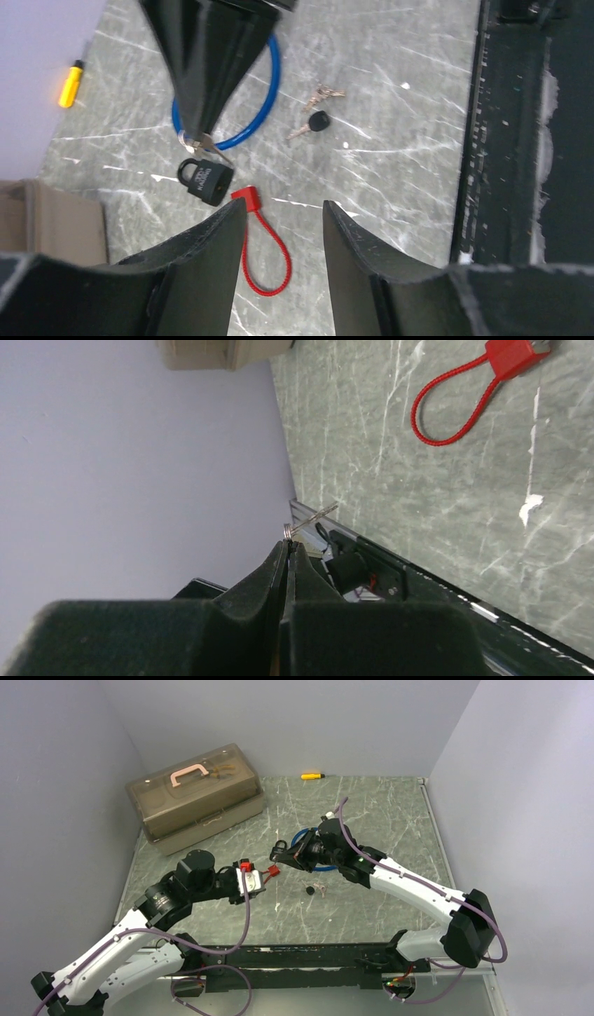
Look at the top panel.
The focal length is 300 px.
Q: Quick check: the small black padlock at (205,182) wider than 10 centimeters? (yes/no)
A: no
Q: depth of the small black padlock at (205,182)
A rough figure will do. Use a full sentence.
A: Looking through the camera, the small black padlock at (205,182) is about 41 centimeters away.
